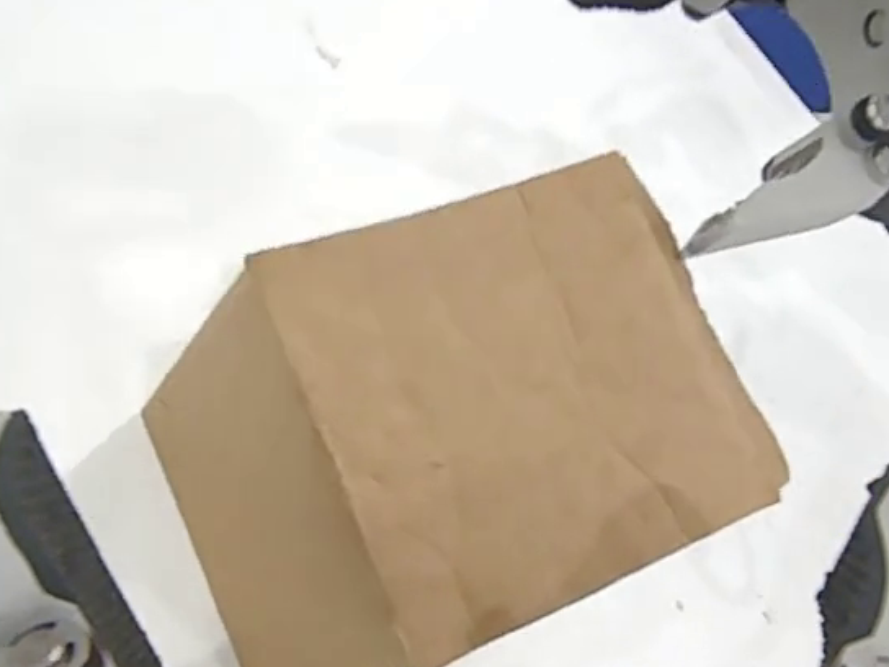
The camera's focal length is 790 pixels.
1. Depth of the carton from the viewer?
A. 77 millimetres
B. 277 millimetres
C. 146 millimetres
C
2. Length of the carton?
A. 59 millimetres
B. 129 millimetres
B
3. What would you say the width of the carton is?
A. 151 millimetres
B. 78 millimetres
B
